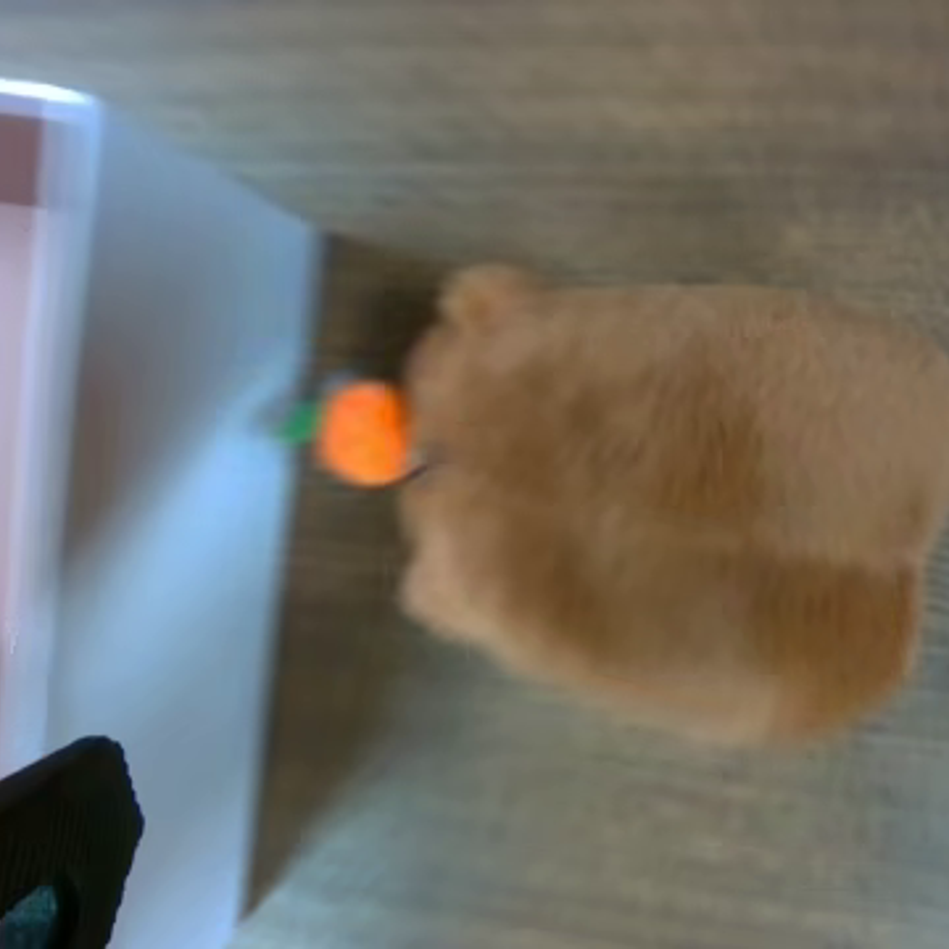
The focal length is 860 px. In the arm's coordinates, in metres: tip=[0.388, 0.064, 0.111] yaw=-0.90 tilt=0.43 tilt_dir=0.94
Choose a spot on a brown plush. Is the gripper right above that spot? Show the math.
Brown plush: pixel (697, 438)
Where the gripper would land: (579, 681)
Offset right in the image ≈ 0.018 m
Offset up in the image ≈ 0.039 m
Image right, in the arm's axes = (cos(yaw), sin(yaw)) = (cos(-0.90), sin(-0.90)) = (0.622, -0.783)
Image up, in the arm's axes = (-sin(yaw), cos(yaw)) = (0.783, 0.622)
Move = offset right · image right + offset up · image up = 0.018 · (0.622, -0.783) + 0.039 · (0.783, 0.622) = (0.042, 0.010) m
New position = tip + move = (0.388, 0.064) + (0.042, 0.010) = (0.430, 0.074) m
Length of the move = √(0.042² + 0.010²) = 0.043 m
Lined up (within 0.02 m)? 0.043 ≥ 0.02, so no
